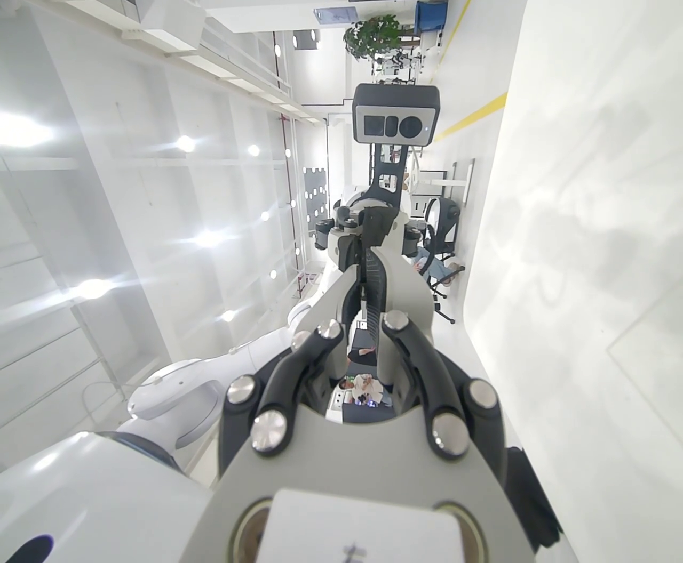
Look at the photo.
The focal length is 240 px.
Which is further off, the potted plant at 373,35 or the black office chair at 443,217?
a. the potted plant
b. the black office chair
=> a.
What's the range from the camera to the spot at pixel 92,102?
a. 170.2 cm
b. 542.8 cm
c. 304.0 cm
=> c.
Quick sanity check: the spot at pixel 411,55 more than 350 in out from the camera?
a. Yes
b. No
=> b.
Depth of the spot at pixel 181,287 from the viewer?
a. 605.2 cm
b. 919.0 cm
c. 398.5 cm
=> c.
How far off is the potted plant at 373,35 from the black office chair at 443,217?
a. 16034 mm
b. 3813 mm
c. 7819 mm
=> b.
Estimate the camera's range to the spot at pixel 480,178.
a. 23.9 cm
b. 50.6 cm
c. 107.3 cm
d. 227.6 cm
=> d.
